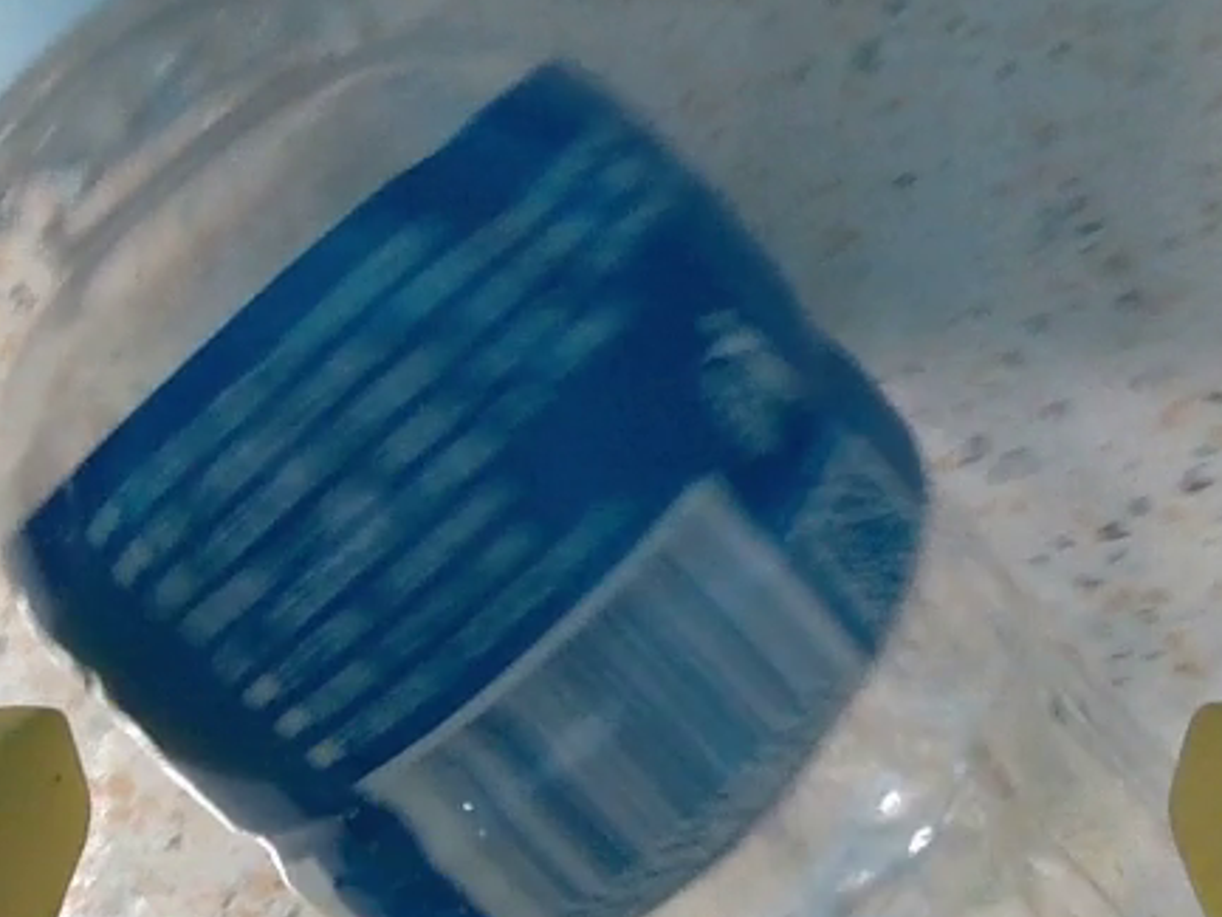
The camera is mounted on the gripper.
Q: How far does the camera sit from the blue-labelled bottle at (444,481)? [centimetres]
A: Its depth is about 6.6 centimetres.
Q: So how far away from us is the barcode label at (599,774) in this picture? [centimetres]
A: It's roughly 6.9 centimetres from the lens.
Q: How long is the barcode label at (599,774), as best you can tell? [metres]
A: My estimate is 0.029 metres.
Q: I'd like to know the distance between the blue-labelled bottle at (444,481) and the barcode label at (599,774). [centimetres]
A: They're about 2.1 centimetres apart.
